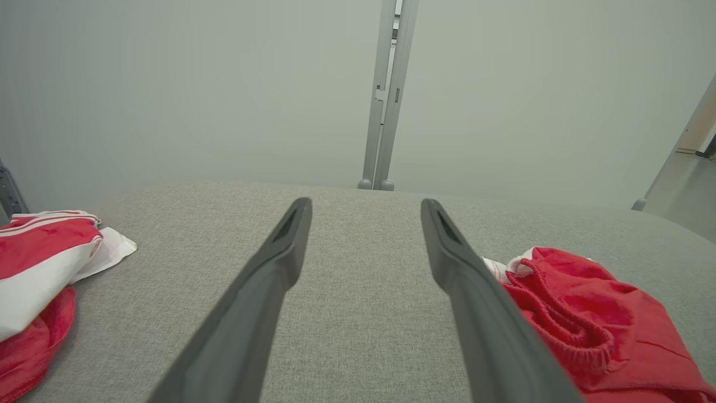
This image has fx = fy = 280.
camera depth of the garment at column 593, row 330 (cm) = 18.2
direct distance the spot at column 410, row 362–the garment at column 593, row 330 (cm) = 13.1
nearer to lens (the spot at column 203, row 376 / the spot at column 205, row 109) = spot at column 203, row 376
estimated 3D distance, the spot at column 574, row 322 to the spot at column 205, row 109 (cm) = 79.0
